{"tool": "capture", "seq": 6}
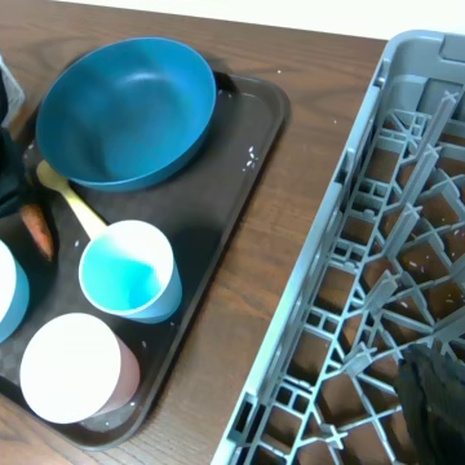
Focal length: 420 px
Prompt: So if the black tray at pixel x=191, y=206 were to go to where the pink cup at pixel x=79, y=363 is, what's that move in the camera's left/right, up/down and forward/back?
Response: Left: 3.3 inches / down: 4.8 inches / back: 5.1 inches.

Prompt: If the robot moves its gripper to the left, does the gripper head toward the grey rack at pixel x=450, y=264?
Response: No.

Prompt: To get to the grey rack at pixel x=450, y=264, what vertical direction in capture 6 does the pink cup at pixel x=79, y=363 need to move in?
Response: Up.

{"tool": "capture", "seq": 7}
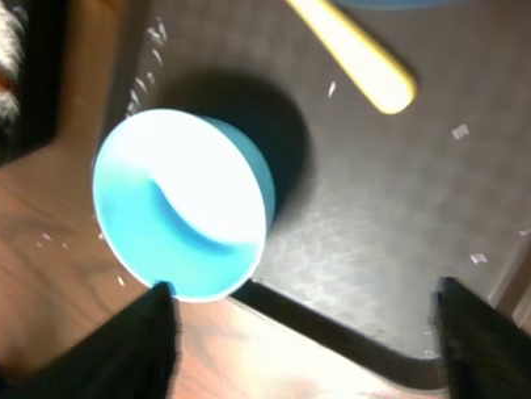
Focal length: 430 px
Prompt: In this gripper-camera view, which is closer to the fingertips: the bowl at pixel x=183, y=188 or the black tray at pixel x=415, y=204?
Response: The black tray.

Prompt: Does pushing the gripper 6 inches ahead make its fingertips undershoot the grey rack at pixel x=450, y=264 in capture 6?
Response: Yes.

